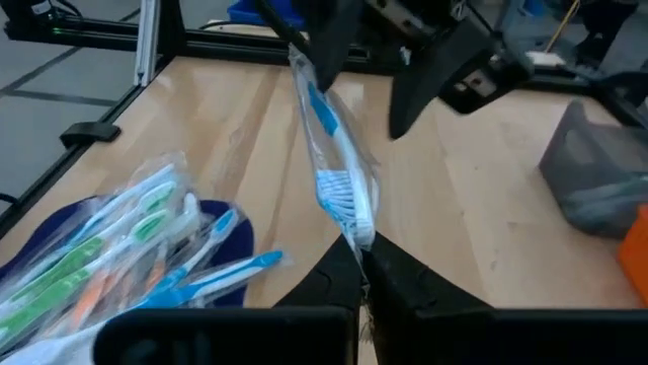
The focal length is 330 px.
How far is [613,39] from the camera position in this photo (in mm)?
2328

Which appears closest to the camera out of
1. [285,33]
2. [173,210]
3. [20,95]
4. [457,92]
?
[457,92]

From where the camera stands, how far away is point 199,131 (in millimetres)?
410

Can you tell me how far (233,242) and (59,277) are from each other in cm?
12.2

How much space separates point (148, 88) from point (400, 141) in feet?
1.210

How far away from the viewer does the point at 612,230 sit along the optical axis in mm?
321

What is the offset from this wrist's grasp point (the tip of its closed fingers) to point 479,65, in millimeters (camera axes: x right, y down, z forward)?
(79, -88, 81)

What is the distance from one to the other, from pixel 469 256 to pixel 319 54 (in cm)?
23.8

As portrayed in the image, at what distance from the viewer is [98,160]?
35.9 centimetres

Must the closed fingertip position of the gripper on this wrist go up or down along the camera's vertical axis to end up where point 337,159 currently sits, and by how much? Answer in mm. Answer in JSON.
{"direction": "up", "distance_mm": 28}

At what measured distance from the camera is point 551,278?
292 mm

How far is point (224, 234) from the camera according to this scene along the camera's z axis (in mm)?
282

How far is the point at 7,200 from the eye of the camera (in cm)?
30.4

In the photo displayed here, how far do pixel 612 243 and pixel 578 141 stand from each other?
10.8 cm

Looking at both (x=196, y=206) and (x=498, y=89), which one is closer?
(x=498, y=89)

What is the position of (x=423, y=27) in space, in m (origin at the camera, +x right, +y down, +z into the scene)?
(0.058, -0.092, 0.192)

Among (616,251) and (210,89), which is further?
(210,89)

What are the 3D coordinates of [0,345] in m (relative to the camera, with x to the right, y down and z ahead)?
(-0.198, 0.098, 0.199)

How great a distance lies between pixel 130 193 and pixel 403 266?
0.838ft

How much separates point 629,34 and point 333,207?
4605 millimetres

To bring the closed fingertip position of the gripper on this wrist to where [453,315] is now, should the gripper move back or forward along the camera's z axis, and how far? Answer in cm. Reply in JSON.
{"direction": "back", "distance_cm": 6.5}

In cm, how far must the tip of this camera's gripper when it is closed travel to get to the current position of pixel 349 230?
1.4

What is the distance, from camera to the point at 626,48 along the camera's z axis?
9.778 ft

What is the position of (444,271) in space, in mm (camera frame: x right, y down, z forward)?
(106, 77, 289)

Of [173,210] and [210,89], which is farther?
[210,89]

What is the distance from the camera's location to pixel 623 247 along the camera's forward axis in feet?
0.996

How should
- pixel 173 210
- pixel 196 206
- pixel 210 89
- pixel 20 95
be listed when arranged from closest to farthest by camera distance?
pixel 173 210 → pixel 196 206 → pixel 210 89 → pixel 20 95
